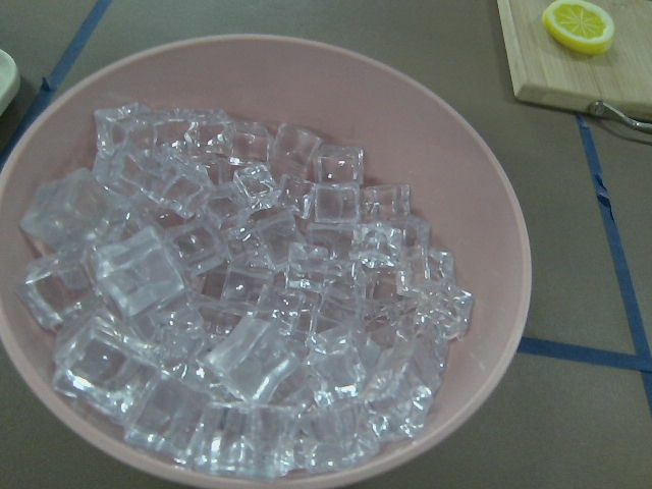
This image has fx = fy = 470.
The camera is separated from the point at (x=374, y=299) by 22.1 centimetres.
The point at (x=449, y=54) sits 40.9 centimetres from the camera.
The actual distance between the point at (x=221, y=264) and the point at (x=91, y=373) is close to 7.7 centimetres.
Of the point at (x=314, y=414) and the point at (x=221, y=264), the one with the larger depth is the point at (x=221, y=264).
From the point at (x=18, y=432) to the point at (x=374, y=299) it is 17.1 centimetres.
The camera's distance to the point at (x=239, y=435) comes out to 15.0 centimetres.
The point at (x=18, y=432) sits 21.2 centimetres from the camera.
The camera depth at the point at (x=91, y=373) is 15.2 centimetres.
